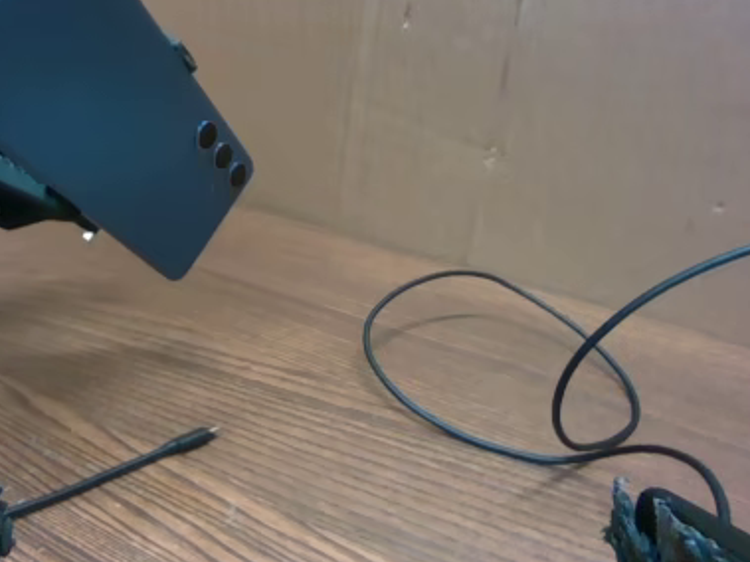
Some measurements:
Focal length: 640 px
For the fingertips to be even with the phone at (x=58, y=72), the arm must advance 16.4 centimeters.
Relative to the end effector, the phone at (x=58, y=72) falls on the left.
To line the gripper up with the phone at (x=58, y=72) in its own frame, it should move 9.3 centimeters left and 4.6 centimeters up.
